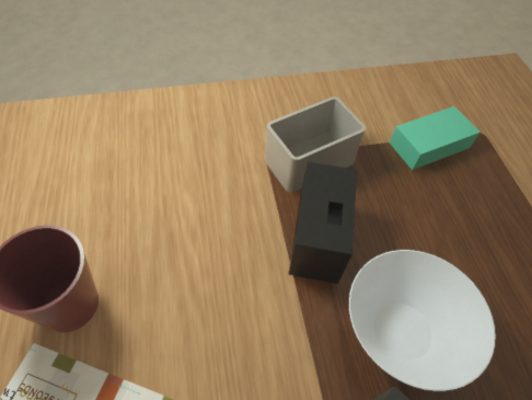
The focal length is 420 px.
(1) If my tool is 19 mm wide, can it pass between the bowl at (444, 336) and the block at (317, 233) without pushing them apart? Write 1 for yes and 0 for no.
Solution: 0
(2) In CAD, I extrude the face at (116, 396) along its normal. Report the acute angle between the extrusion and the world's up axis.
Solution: ~0 degrees.
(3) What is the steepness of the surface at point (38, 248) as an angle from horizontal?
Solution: ~82 degrees.
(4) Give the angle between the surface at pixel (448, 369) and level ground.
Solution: ~55 degrees.
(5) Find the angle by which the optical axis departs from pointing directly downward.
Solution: ~34 degrees.
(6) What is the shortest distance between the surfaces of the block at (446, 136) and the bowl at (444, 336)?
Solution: ~151 mm.
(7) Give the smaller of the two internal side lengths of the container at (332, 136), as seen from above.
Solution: ~57 mm.
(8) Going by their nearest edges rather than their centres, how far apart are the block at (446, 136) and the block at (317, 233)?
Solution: ~108 mm.
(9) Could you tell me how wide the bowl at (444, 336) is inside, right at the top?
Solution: ~125 mm.
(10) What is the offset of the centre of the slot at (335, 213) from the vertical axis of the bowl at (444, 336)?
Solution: ~117 mm.
